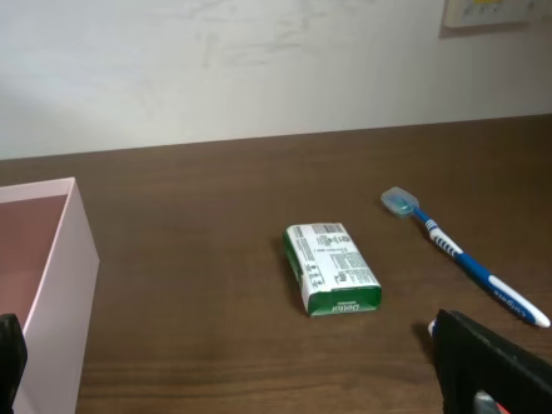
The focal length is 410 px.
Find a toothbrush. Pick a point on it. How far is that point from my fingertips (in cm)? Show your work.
Where the fingertips would meet: pixel (217, 336), depth ≈ 9.5 cm
Toothbrush: pixel (401, 201), depth ≈ 42.1 cm
Forward = object depth - fingertip depth = 42.1 - 9.5 = 32.6 cm
Right of the fingertips ≈ 19.1 cm
Down from the fingertips ≈ -2.0 cm
Distance = √(forward² + right² + down²) = √(32.6² + 19.1² + (-2.0)²) = 37.8 cm
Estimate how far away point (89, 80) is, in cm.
58.0
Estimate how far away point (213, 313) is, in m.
0.325
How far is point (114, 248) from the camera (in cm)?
41.2
